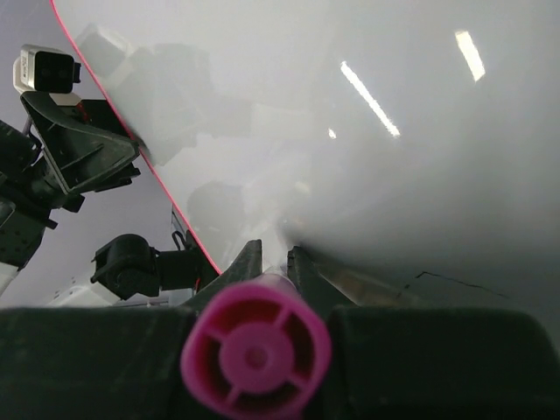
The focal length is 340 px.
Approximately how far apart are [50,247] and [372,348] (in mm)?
880

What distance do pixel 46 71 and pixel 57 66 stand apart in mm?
12

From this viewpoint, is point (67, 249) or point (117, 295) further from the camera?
point (67, 249)

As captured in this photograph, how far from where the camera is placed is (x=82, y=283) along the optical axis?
47.8cm

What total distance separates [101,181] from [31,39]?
1.639 feet

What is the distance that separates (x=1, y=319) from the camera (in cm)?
3.3

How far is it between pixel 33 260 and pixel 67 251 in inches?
2.63

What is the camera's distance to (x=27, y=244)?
0.408 metres

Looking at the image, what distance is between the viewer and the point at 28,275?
0.741 metres

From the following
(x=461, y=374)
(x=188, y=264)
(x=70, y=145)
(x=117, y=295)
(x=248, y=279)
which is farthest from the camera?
(x=188, y=264)

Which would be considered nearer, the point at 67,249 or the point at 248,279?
the point at 248,279

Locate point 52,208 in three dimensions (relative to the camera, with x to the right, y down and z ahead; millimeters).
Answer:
(-279, -1, 413)

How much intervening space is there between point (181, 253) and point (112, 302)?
11.8cm

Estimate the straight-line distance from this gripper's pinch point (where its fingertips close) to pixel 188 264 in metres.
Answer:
0.410

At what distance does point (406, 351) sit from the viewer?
3.1 centimetres

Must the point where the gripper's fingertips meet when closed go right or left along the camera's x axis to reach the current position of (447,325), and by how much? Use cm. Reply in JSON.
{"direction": "right", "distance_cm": 1.9}

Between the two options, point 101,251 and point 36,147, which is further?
point 101,251

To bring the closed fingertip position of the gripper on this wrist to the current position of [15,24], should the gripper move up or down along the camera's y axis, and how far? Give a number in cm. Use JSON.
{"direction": "up", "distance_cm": 35.0}

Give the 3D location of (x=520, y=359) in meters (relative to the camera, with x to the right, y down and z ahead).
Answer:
(0.022, 0.014, 0.031)

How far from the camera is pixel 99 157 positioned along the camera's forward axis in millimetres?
311

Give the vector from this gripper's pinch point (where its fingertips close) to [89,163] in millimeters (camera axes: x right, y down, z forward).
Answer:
(-175, -61, 166)

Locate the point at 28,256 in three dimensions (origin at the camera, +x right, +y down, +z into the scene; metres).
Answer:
(-0.315, 0.059, 0.422)

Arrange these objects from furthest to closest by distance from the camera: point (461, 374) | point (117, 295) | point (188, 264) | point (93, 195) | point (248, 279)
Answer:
point (93, 195) → point (188, 264) → point (117, 295) → point (248, 279) → point (461, 374)

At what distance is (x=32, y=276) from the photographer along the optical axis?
29.32 inches

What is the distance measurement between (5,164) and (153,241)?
1.608 feet

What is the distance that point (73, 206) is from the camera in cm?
42.7

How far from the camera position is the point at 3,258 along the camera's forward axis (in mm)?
400
